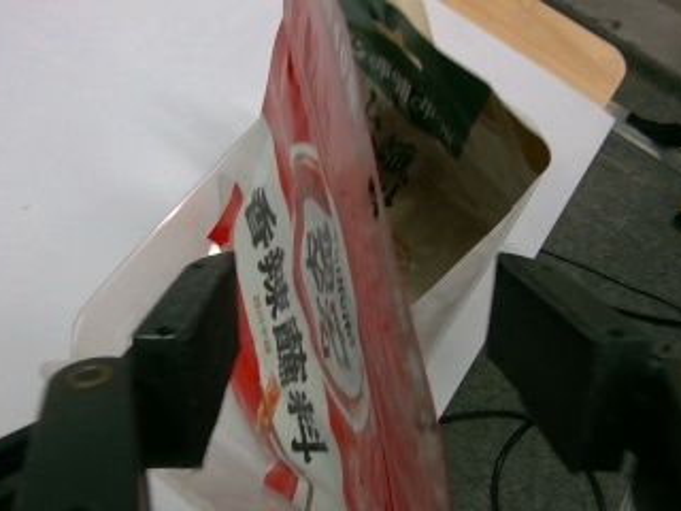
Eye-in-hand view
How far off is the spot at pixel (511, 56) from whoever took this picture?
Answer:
377 mm
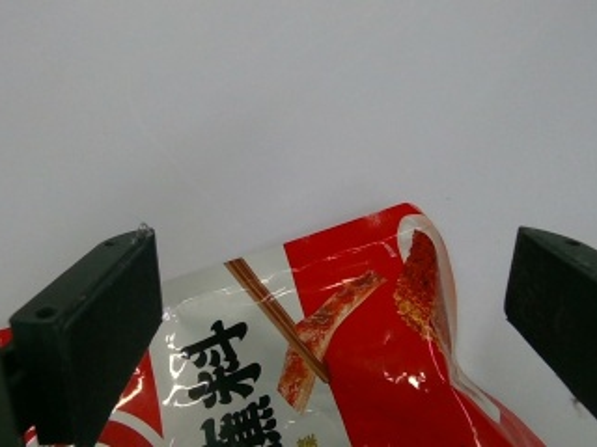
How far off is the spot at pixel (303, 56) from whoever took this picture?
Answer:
225 mm
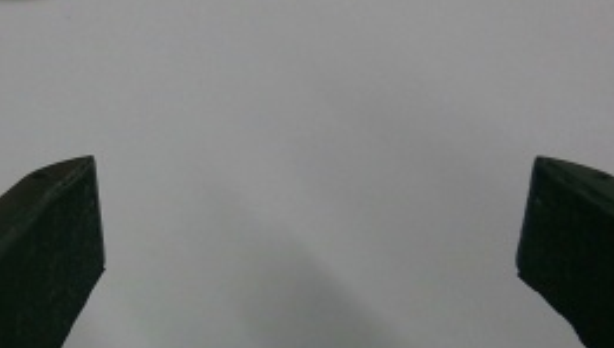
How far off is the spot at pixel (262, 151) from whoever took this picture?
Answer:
176 mm
